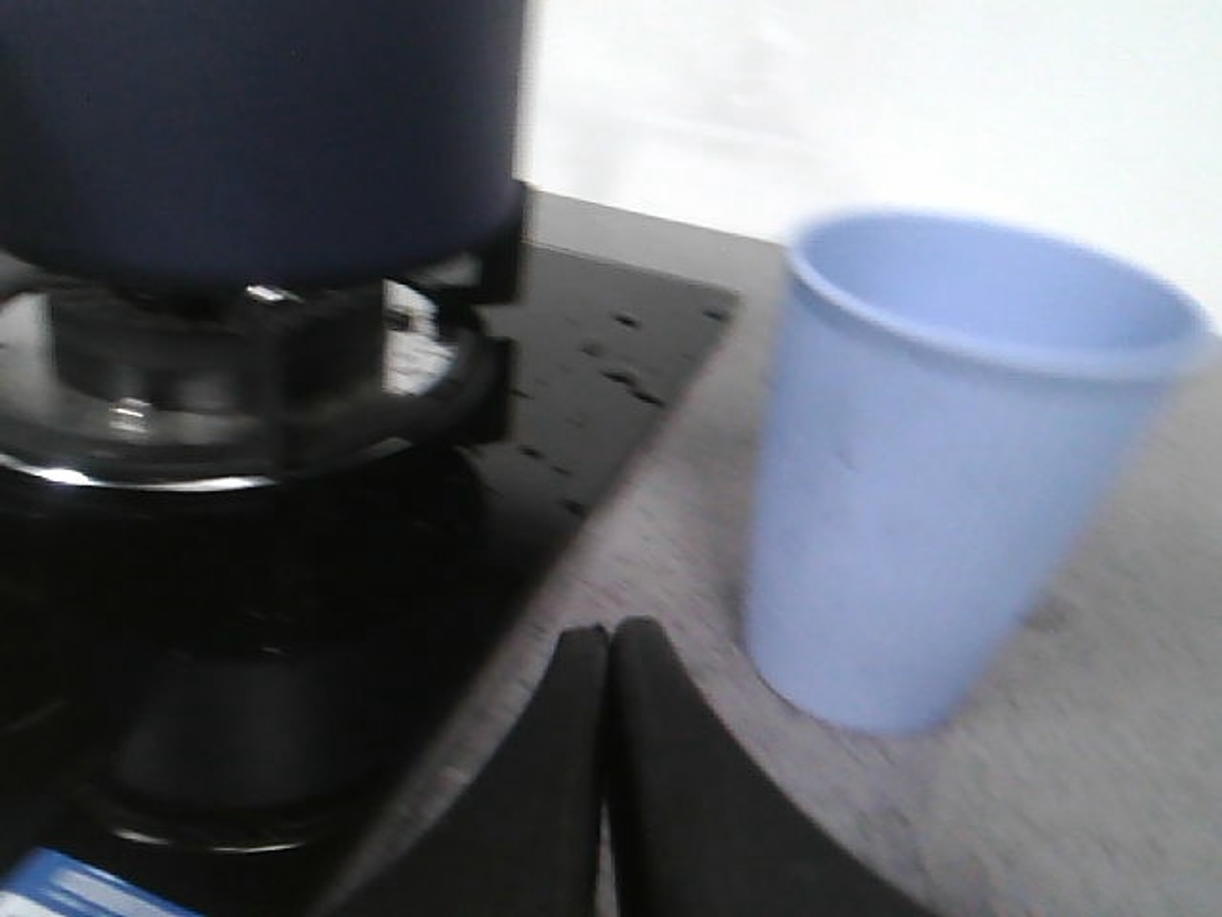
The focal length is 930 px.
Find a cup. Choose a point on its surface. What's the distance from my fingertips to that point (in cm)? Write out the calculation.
Where the fingertips would meet: pixel (623, 692), depth ≈ 11.7 cm
Cup: pixel (974, 371), depth ≈ 15.4 cm
Forward = object depth - fingertip depth = 15.4 - 11.7 = 3.7 cm
Right of the fingertips ≈ 5.8 cm
Down from the fingertips ≈ -4.3 cm
Distance = sqrt(forward^2 + right^2 + down^2) = sqrt(3.7^2 + 5.8^2 + (-4.3)^2) = 8.1 cm
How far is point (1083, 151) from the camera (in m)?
0.469
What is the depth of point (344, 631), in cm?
21.9
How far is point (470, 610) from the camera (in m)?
0.230
